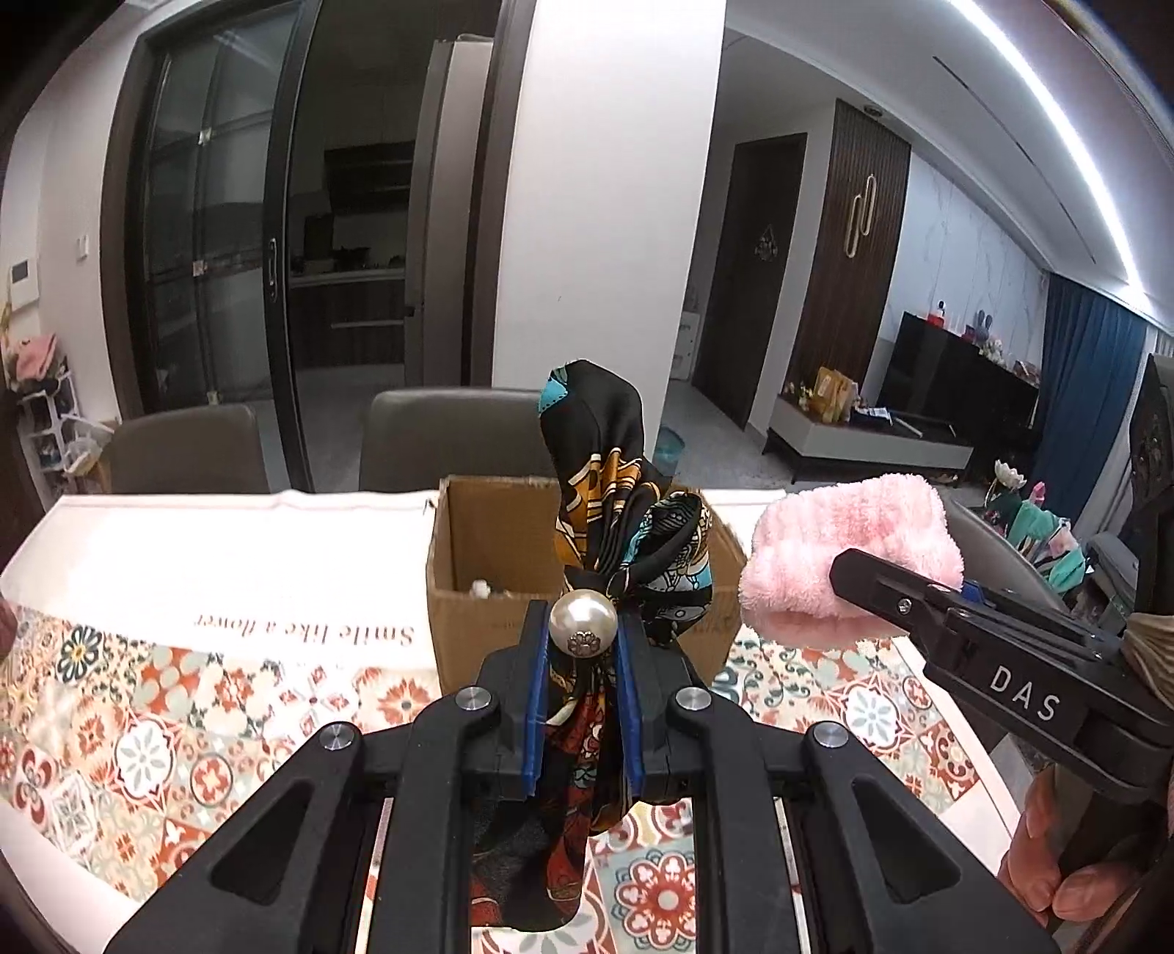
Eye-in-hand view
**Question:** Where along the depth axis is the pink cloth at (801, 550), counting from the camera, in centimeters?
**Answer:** approx. 15.1 cm

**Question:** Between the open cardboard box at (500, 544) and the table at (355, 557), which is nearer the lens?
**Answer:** the open cardboard box

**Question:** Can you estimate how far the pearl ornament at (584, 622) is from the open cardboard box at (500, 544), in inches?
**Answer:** approx. 13.0 in

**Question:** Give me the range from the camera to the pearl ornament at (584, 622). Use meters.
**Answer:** approx. 0.098 m

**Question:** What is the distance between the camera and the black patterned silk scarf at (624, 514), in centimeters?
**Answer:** approx. 12.2 cm

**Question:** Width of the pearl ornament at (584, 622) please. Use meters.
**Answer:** approx. 0.016 m

